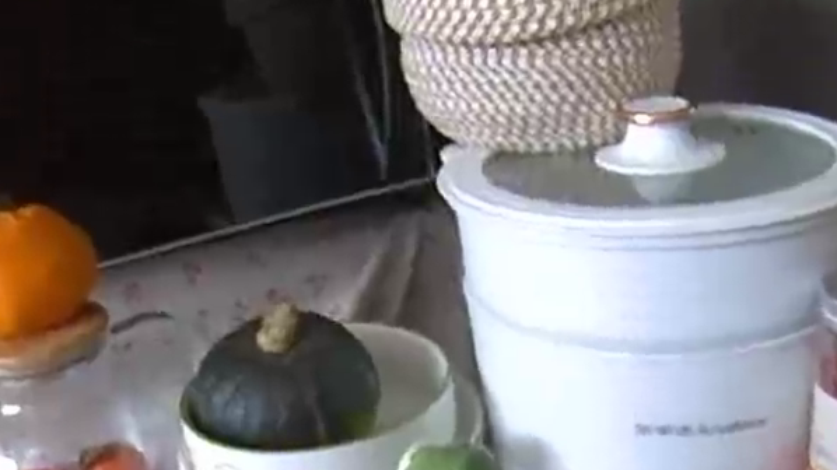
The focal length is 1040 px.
What's bigger in reality, the basket at (532, 35) or the dark squash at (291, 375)?
A: the basket
B: the dark squash
=> A
In the picture, would the basket at (532, 35) be moved right or left to get to the dark squash?
A: left
B: right
=> A
If the white pot at (641, 281) were pushed to the microwave at (167, 60), would it move closer to the viewer or farther from the viewer?
A: closer
B: farther
=> B
Going by the image alone, is the dark squash on the right or the left of the white pot at (641, 281)?
A: left
B: right
=> A
For the microwave at (167, 60), the stationary target, which direction must the white pot at (641, 281) be moved horizontally in the image?
A: left
B: right
=> A
